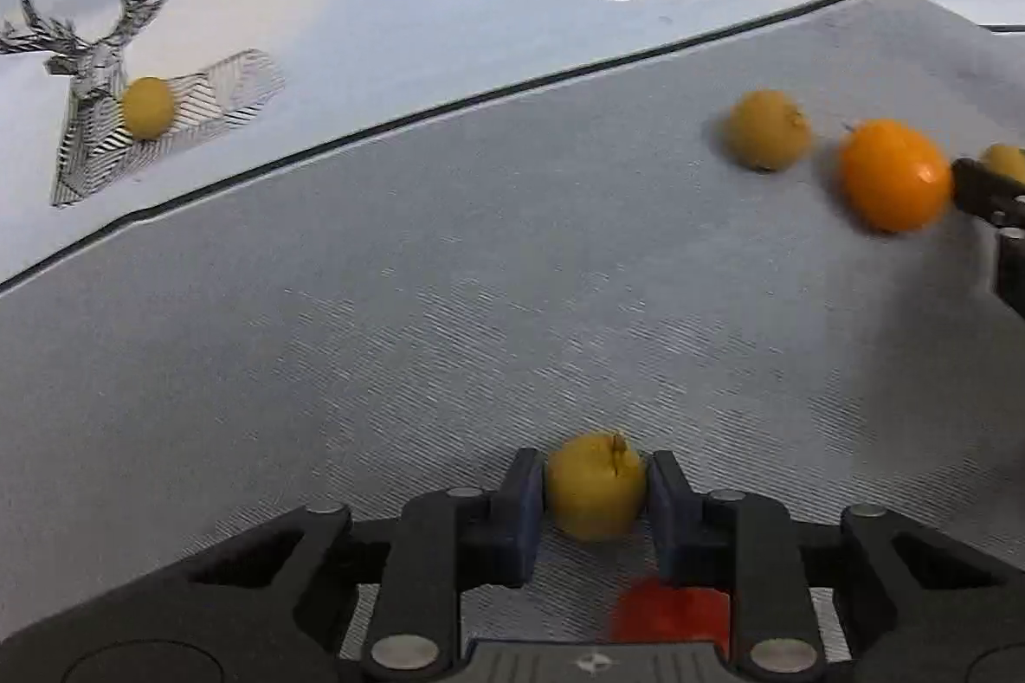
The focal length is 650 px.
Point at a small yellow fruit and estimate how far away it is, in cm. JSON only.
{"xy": [594, 483], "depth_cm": 13.7}
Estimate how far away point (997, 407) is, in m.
0.173
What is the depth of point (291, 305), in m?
0.182
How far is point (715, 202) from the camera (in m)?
0.202
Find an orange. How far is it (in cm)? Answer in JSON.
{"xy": [895, 173], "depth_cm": 18.7}
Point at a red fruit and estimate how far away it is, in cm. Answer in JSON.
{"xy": [670, 613], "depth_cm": 13.1}
